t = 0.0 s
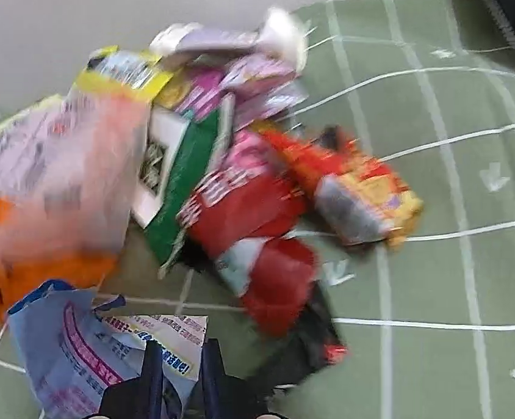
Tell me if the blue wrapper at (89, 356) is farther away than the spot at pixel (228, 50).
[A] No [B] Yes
A
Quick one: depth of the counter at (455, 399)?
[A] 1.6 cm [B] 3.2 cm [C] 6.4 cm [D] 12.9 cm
D
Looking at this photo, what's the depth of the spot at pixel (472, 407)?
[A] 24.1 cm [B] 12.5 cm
B
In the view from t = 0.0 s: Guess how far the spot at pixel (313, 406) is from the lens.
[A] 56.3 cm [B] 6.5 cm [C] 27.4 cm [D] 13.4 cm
D
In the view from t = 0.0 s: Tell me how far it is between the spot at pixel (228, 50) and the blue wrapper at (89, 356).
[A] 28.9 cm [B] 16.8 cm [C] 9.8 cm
B
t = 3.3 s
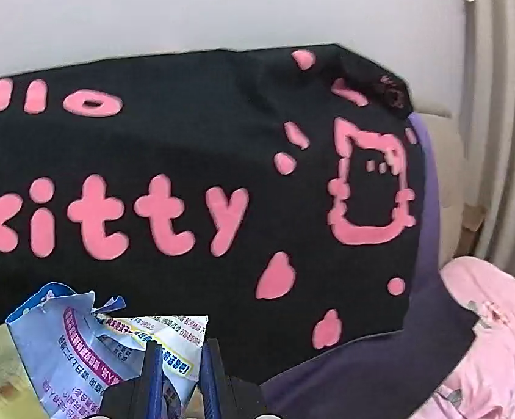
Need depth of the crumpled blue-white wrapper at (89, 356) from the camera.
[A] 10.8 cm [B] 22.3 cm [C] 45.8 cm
A
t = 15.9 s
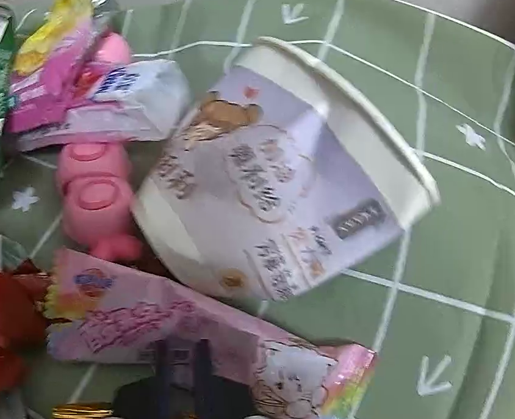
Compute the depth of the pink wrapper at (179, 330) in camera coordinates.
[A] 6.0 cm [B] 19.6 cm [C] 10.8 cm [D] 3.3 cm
C
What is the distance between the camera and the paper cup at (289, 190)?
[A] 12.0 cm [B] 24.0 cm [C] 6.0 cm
A
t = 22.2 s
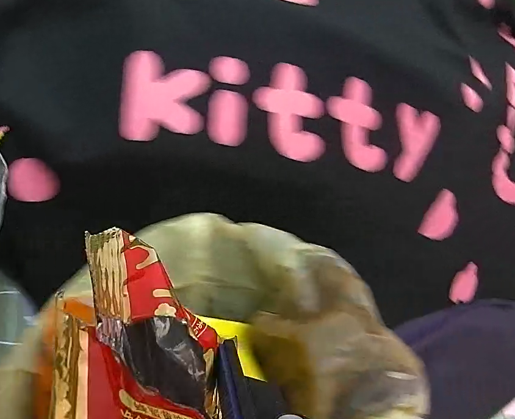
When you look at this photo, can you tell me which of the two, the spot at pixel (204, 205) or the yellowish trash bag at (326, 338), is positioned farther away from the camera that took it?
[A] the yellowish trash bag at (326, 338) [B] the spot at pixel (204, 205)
B
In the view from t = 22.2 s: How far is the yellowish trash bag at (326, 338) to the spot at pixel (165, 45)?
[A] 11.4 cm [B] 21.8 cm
B
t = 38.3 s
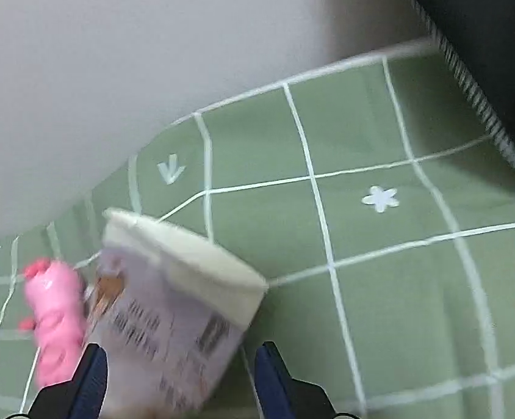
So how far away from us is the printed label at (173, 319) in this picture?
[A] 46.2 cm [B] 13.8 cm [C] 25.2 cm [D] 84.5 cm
B
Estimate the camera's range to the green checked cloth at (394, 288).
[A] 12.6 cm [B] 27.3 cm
A
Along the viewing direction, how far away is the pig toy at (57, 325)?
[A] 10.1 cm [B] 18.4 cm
B
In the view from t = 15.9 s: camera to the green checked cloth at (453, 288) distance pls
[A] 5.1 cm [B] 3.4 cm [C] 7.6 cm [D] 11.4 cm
D
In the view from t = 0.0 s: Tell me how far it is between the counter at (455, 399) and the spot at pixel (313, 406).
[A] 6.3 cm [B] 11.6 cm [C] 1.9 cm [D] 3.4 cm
A
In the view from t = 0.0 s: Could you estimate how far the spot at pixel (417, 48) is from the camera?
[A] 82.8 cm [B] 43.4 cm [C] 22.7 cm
C
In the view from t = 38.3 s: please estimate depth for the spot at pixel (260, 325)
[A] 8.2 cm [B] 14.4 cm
B
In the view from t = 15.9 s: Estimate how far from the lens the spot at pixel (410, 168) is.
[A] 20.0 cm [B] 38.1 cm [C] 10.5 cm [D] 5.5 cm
C
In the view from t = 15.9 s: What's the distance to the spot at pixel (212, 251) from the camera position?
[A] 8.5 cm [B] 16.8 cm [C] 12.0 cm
C
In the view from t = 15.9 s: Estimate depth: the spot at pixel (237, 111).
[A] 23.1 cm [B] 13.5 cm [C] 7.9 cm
B
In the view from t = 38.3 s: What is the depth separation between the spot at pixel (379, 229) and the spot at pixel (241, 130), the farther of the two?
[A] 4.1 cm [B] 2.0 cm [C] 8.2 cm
A
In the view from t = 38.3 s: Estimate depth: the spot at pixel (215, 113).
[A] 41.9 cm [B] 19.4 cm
B
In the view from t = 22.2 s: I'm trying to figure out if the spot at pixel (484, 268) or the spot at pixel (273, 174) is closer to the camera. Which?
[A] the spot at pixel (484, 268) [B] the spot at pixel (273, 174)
B
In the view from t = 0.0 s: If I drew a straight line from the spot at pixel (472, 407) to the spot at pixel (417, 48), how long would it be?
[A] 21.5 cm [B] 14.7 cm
A
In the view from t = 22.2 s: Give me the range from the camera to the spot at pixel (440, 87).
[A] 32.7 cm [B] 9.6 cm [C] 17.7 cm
A
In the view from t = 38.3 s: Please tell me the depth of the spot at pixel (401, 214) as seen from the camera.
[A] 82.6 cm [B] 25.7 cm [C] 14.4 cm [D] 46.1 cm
C
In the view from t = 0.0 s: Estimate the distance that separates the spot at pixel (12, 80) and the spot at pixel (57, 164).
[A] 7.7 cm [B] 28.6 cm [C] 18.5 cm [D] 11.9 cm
B
